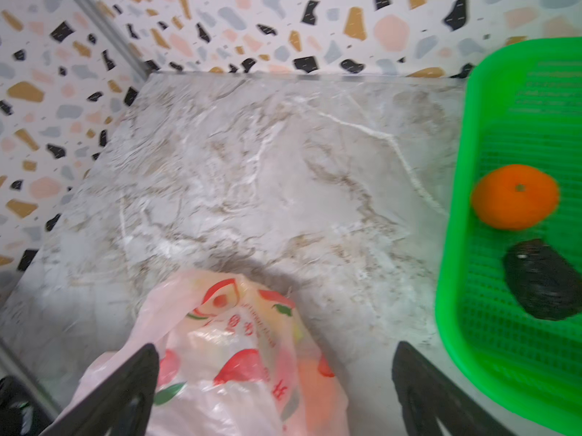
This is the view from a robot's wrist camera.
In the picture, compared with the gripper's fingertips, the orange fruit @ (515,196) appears higher.
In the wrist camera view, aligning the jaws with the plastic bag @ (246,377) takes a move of 1.1 inches left and 5.3 inches down.
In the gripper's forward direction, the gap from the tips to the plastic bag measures 3.0 inches.
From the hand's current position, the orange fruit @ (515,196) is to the right.
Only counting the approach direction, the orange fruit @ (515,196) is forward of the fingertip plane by 7.6 inches.
